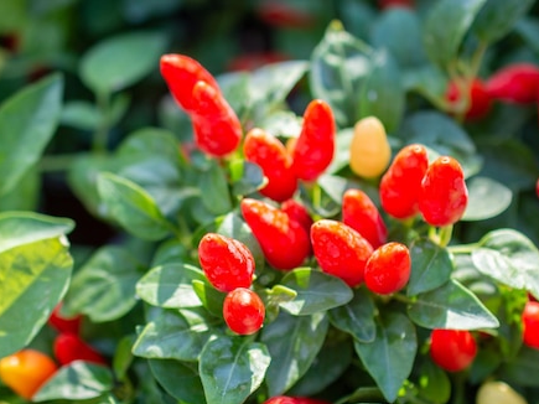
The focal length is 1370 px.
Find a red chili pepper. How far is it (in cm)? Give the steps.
Position in the image: (314, 141)
Edge pixels: (306, 180), (322, 101)
Span in the image = √((322 - 306)² + (180 - 101)²) = 81 px
Actual span ≈ 2.5 cm
Depth = focal length · actual span / span in the image = 1370 · 2.5 / 81 = 42.3 cm
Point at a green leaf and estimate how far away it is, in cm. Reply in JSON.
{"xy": [9, 298], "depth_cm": 43.1}
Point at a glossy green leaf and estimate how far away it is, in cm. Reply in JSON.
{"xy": [14, 139], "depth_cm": 48.6}
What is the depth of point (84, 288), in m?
0.45
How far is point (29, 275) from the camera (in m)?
0.43
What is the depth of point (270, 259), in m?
0.41
